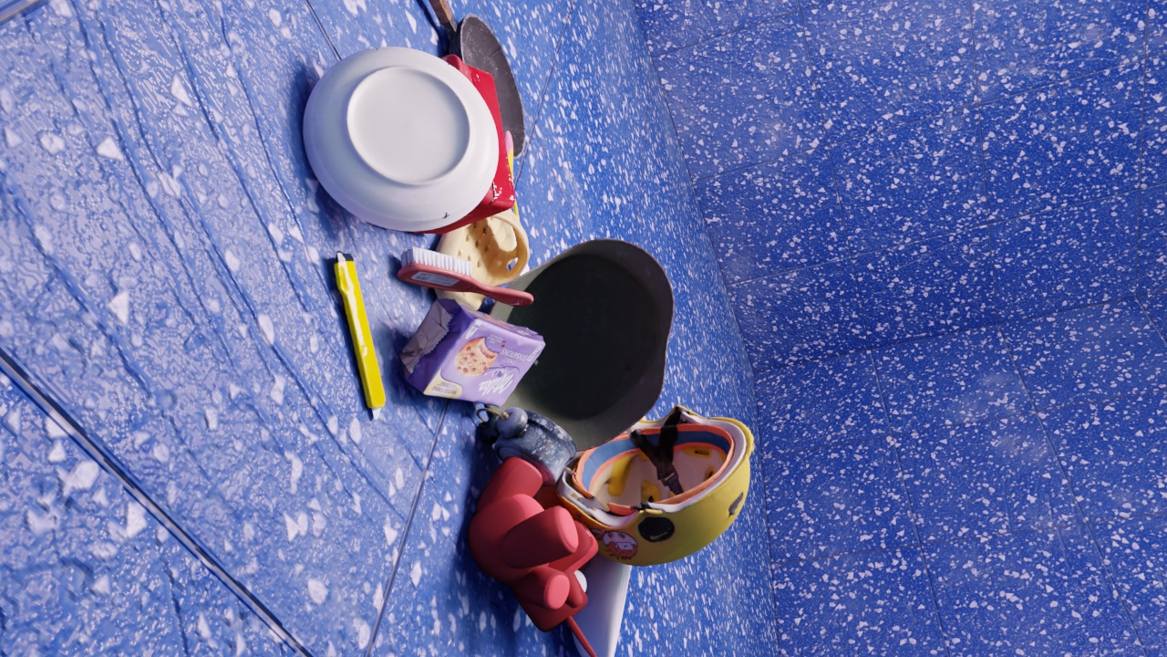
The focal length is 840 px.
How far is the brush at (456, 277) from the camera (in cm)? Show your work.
Opposite edges: (401, 265), (533, 296)
True span parallel to the image plane: about 14.7 cm
Span in pixels = sqrt((533 - 401)^2 + (296 - 265)^2) = 136 px
Distance = focal length * true span / span in pixels = 840 * 14.7 / 136 = 90.8 cm
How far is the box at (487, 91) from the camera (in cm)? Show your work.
Opposite edges: (454, 54), (423, 233)
True span parallel to the image plane: about 19.1 cm
Span in pixels = sqrt((454 - 423)^2 + (233 - 54)^2) = 182 px
Distance = focal length * true span / span in pixels = 840 * 19.1 / 182 = 88.2 cm
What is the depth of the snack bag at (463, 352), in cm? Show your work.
Opposite edges: (411, 337), (522, 378)
True span parallel to the image plane: about 12.6 cm
Span in pixels = sqrt((522 - 411)^2 + (378 - 337)^2) = 118 px
Distance = focal length * true span / span in pixels = 840 * 12.6 / 118 = 89.7 cm
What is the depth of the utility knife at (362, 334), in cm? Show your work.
Opposite edges: (339, 251), (378, 415)
True span parallel to the image plane: about 15.2 cm
Span in pixels = sqrt((378 - 339)^2 + (415 - 251)^2) = 169 px
Distance = focal length * true span / span in pixels = 840 * 15.2 / 169 = 75.6 cm
